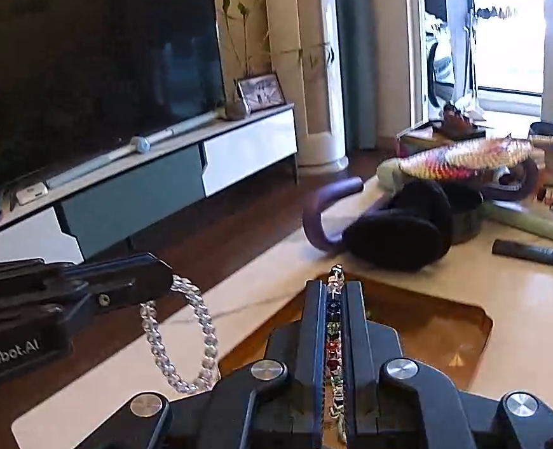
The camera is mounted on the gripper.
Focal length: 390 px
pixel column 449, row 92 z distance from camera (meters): 2.7
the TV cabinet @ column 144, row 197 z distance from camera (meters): 1.3
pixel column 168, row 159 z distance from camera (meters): 1.4
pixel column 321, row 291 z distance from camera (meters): 0.1
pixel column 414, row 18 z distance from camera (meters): 1.9
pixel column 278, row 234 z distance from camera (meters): 1.6
